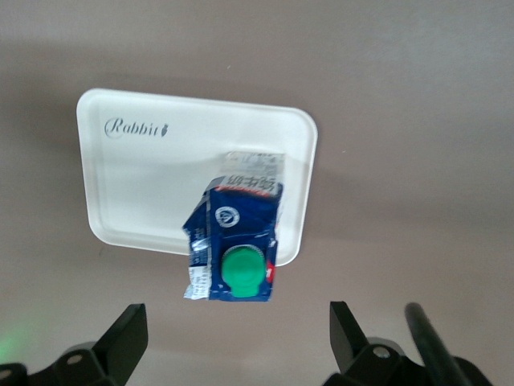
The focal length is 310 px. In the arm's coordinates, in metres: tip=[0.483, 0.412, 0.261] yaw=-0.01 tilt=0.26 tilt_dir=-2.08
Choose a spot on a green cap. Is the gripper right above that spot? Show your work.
Green cap: at (243, 264)
Going straight down, the gripper lands at: (253, 249)
Error right in the image ≈ -0.007 m
Error up in the image ≈ -0.009 m
Image right, in the arm's axes = (cos(yaw), sin(yaw)) = (cos(-0.01), sin(-0.01)) = (1.000, -0.010)
Image up, in the arm's axes = (-sin(yaw), cos(yaw)) = (0.010, 1.000)
Move = error right * image right + error up * image up = -0.007 * (1.000, -0.010) + (-0.009) * (0.010, 1.000) = (-0.007, -0.009) m
New position = tip + move = (0.483, 0.412) + (-0.007, -0.009) = (0.476, 0.403) m
Length of the move = sqrt((-0.007)^2 + (-0.009)^2) = 0.011 m
Lined up (within 0.02 m)? 0.011 < 0.02, so yes
